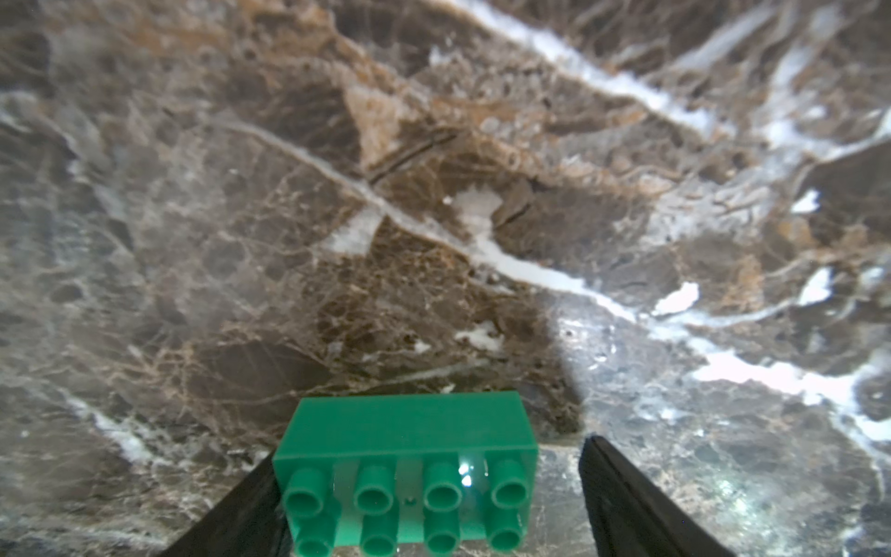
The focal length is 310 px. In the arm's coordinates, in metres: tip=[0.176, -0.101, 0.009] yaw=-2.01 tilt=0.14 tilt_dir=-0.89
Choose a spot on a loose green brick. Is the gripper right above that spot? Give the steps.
Loose green brick: at (410, 436)
Spot straight below the gripper: (441, 455)
Gap right in the picture ≈ -0.009 m
Gap up in the picture ≈ 0.021 m
Picture right, in the arm's axes = (cos(yaw), sin(yaw)) = (cos(-2.01), sin(-2.01)) = (-0.425, -0.905)
Picture up, in the arm's axes = (-sin(yaw), cos(yaw)) = (0.905, -0.425)
Move = gap right × picture right + gap up × picture up = -0.009 × (-0.425, -0.905) + 0.021 × (0.905, -0.425) = (0.023, -0.001) m
Target = tip + move = (0.176, -0.101) + (0.023, -0.001) = (0.199, -0.102) m
Length of the move = √(0.023² + (-0.001)²) = 0.023 m
Lined up (within 0.02 m)? 0.023 ≥ 0.02, so no
